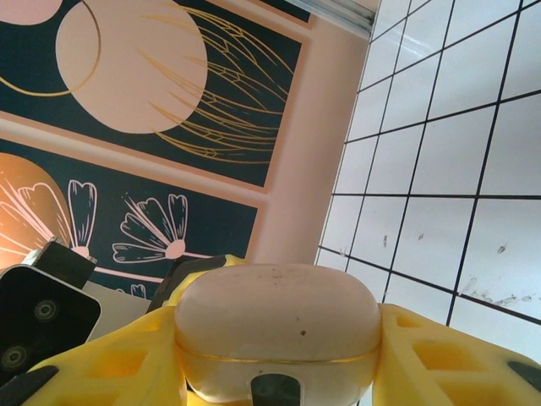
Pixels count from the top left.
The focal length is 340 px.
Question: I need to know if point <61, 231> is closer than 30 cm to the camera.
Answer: No

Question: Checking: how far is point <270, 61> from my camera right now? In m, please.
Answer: Approx. 0.666 m

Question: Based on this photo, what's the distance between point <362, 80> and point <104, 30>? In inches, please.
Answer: Approx. 18.6 in

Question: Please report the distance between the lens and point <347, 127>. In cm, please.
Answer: Approx. 63.9 cm

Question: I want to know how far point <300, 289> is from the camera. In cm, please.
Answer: Approx. 7.9 cm

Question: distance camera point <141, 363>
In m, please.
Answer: Approx. 0.067 m

